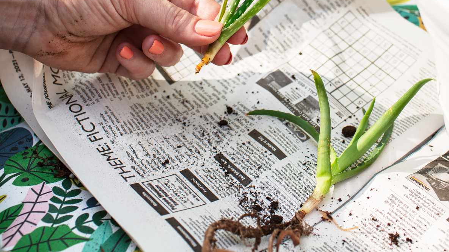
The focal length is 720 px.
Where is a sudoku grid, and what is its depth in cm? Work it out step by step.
Location: (352, 61)
Edge pixels: (301, 51), (404, 72)
Size in pixels = √((404 − 301)² + (72 − 51)²) = 105 px
True size ≈ 8.5 cm
Distance = focal length × true size ÷ size in pixels = 720 × 8.5 ÷ 105 = 58.3 cm
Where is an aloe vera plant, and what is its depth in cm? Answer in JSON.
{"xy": [248, 6], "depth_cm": 54.2}
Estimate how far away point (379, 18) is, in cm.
61.1
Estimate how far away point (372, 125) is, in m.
0.53
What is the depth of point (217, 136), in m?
0.54
